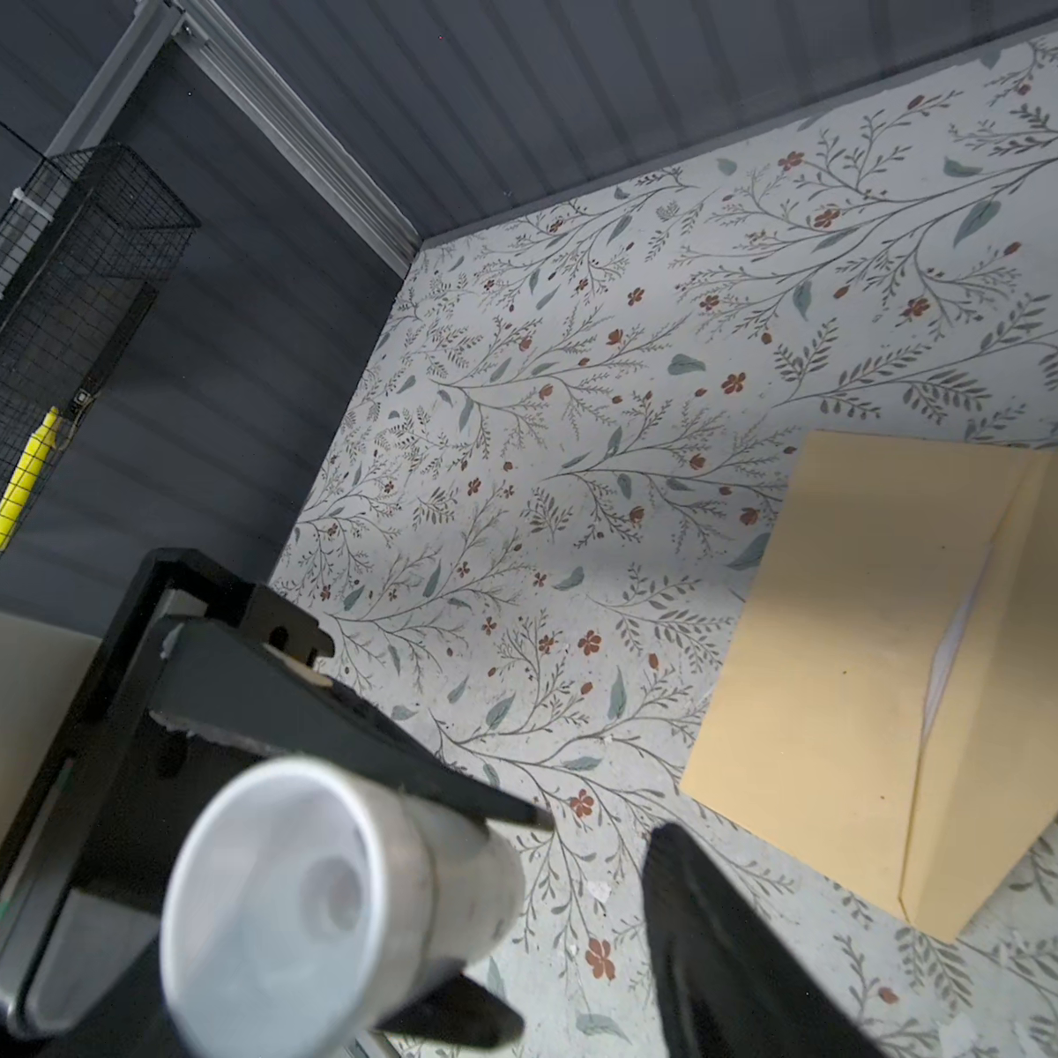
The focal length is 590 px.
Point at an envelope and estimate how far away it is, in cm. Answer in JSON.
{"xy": [928, 689], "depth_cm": 28.2}
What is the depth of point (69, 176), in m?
0.60
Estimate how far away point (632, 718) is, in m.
0.37
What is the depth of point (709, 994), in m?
0.08
